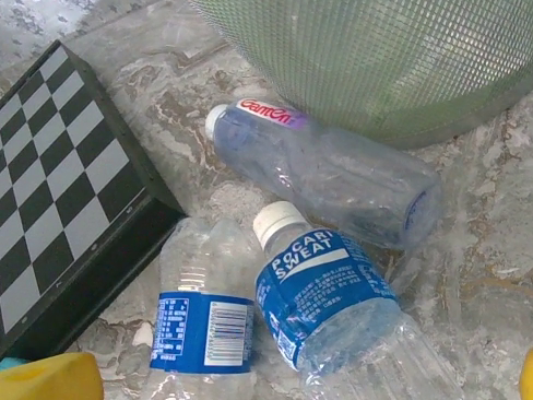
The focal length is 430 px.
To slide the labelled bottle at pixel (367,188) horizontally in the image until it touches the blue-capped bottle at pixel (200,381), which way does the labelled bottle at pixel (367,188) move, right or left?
Left
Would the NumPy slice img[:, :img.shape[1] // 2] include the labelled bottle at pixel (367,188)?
No
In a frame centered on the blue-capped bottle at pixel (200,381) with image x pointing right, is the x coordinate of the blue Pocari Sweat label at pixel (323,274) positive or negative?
Positive
